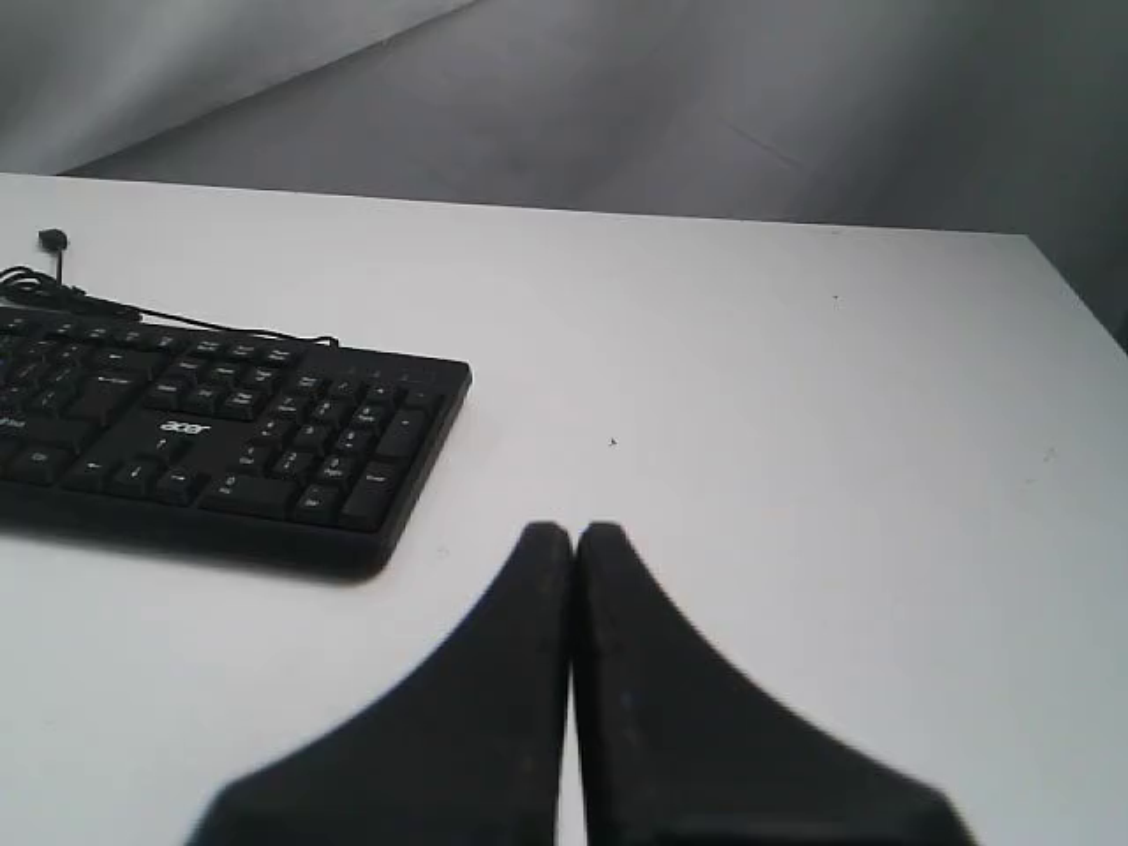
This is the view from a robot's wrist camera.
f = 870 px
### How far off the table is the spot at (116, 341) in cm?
Its height is 2 centimetres.

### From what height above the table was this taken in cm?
The camera is at 26 centimetres.

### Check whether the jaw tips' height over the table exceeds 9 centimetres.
Yes.

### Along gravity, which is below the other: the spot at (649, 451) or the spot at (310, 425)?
It's the spot at (649, 451).

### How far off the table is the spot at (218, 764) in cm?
It's 0 centimetres up.

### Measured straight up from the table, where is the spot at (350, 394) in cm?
Its height is 2 centimetres.

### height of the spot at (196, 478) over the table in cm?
It's 2 centimetres up.

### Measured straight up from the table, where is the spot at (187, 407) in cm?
Its height is 2 centimetres.

